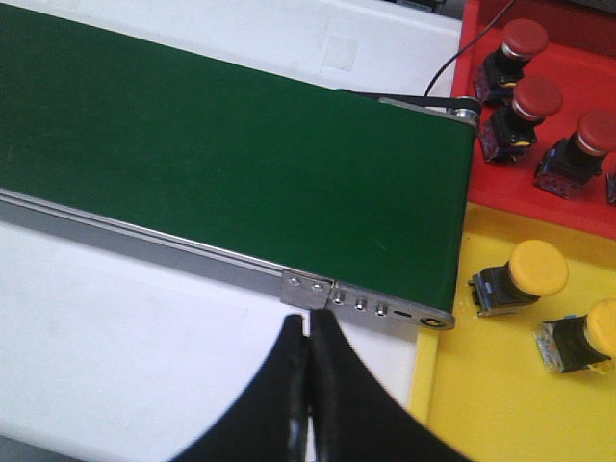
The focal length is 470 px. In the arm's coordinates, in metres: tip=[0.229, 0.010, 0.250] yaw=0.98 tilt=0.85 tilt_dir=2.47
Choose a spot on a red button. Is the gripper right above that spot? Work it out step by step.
Red button: pixel (525, 36)
Going straight down, the gripper lands at: (285, 429)
Offset right in the image ~ 0.193 m
Offset up in the image ~ 0.290 m
Image right, in the arm's axes = (cos(yaw), sin(yaw)) = (cos(0.98), sin(0.98)) = (0.557, 0.830)
Image up, in the arm's axes = (-sin(yaw), cos(yaw)) = (-0.830, 0.557)
Move = offset right * image right + offset up * image up = 0.193 * (0.557, 0.830) + 0.290 * (-0.830, 0.557) = (-0.133, 0.322) m
New position = tip + move = (0.229, 0.010) + (-0.133, 0.322) = (0.096, 0.332) m
Length of the move = sqrt((-0.133)**2 + 0.322**2) = 0.348 m
Lined up (within 0.02 m)? 0.348 >= 0.02, so no
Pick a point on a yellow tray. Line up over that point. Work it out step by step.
Yellow tray: pixel (484, 392)
Going straight down, the gripper lands at: (285, 429)
Offset right in the image ~ 0.143 m
Offset up in the image ~ 0.024 m
Image right, in the arm's axes = (cos(yaw), sin(yaw)) = (cos(0.98), sin(0.98)) = (0.557, 0.830)
Image up, in the arm's axes = (-sin(yaw), cos(yaw)) = (-0.830, 0.557)
Move = offset right * image right + offset up * image up = 0.143 * (0.557, 0.830) + 0.024 * (-0.830, 0.557) = (0.060, 0.132) m
New position = tip + move = (0.229, 0.010) + (0.060, 0.132) = (0.289, 0.142) m
Length of the move = sqrt(0.060**2 + 0.132**2) = 0.145 m
Lined up to begin with (within 0.02 m)? 0.145 >= 0.02, so no
